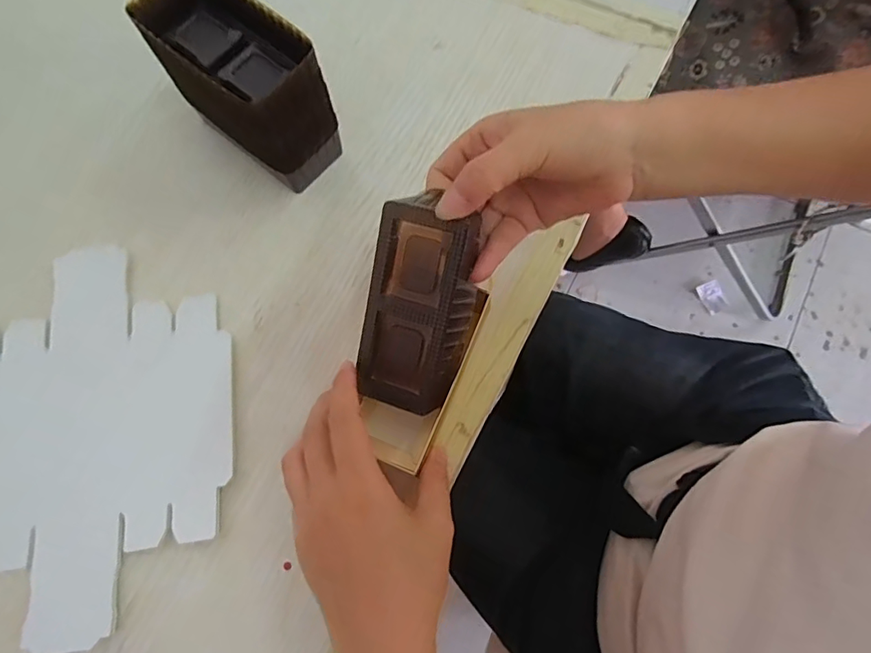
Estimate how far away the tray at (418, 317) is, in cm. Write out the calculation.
Edge pixels: (438, 193), (401, 410)
Physical span ≈ 12.1 cm
Span in the image = √((438 - 401)² + (410 - 193)²) = 220 px
Focal length ≈ 500 px
Depth = focal length · physical span / span in the image = 500 · 12.1 / 220 = 27.5 cm
